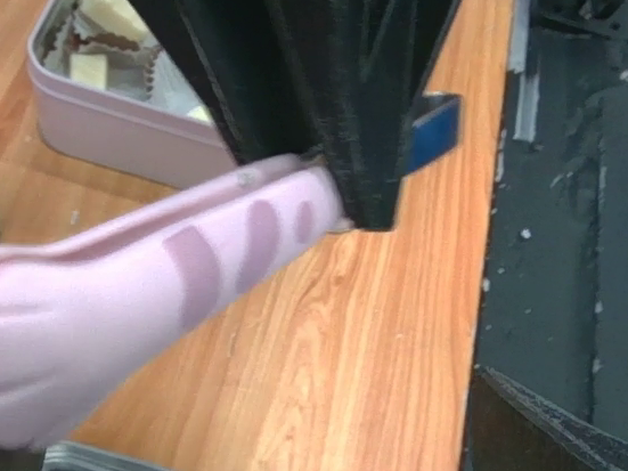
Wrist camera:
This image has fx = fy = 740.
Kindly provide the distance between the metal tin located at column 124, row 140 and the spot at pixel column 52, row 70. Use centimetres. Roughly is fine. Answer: Roughly 5 centimetres
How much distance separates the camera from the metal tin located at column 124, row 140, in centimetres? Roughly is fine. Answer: Roughly 36 centimetres
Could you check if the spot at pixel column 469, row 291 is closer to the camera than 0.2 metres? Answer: No
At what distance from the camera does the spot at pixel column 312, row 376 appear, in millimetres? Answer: Roughly 350 millimetres
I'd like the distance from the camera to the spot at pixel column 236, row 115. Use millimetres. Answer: Roughly 158 millimetres
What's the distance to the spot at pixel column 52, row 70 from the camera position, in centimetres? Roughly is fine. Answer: Roughly 37 centimetres
